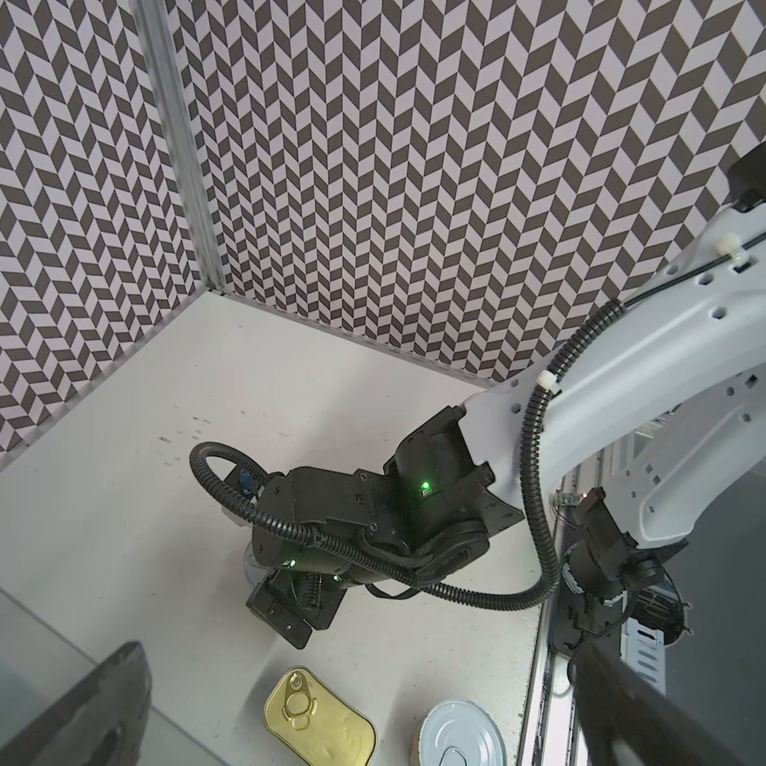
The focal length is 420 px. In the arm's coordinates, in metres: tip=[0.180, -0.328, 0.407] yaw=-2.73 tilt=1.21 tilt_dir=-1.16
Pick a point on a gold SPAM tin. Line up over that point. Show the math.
Gold SPAM tin: pixel (316, 720)
Spot straight below the gripper: below the image
Error right in the image ≈ -0.028 m
Error up in the image ≈ 0.047 m
Image right, in the arm's axes = (cos(yaw), sin(yaw)) = (cos(-2.73), sin(-2.73)) = (-0.916, -0.400)
Image up, in the arm's axes = (-sin(yaw), cos(yaw)) = (0.400, -0.916)
Move = error right · image right + error up · image up = -0.028 · (-0.916, -0.400) + 0.047 · (0.400, -0.916) = (0.044, -0.032) m
Target = tip + move = (0.180, -0.328) + (0.044, -0.032) = (0.224, -0.360) m
Distance to move = √(0.044² + (-0.032)²) = 0.054 m
Lined up to begin with (within 0.02 m)? 0.054 ≥ 0.02, so no
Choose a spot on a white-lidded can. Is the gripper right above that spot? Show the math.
White-lidded can: pixel (461, 735)
Spot straight below the gripper: below the image
Error right in the image ≈ 0.096 m
Error up in the image ≈ 0.037 m
Image right, in the arm's axes = (cos(yaw), sin(yaw)) = (cos(-2.73), sin(-2.73)) = (-0.916, -0.400)
Image up, in the arm's axes = (-sin(yaw), cos(yaw)) = (0.400, -0.916)
Move = error right · image right + error up · image up = 0.096 · (-0.916, -0.400) + 0.037 · (0.400, -0.916) = (-0.073, -0.072) m
Target = tip + move = (0.180, -0.328) + (-0.073, -0.072) = (0.107, -0.400) m
Distance to move = √((-0.073)² + (-0.072)²) = 0.103 m
Lined up (within 0.02 m)? 0.103 ≥ 0.02, so no
